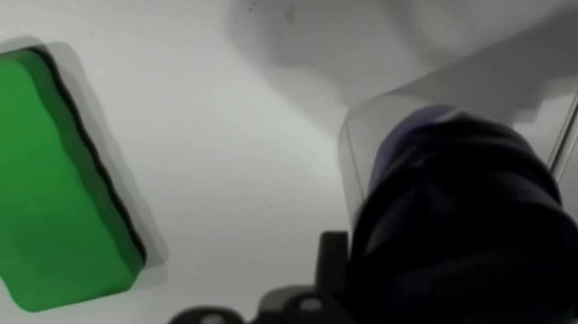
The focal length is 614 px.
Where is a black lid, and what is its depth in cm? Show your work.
Pixel: (476, 321)
Edges: (355, 218), (577, 292)
Apparent span = sqrt((577 - 355)^2 + (292 - 218)^2) = 234 px
Actual span ≈ 6.0 cm
Depth = focal length * actual span / apparent span = 614 * 6.0 / 234 = 15.7 cm
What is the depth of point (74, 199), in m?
0.24
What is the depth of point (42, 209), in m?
0.24
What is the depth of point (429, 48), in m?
0.24
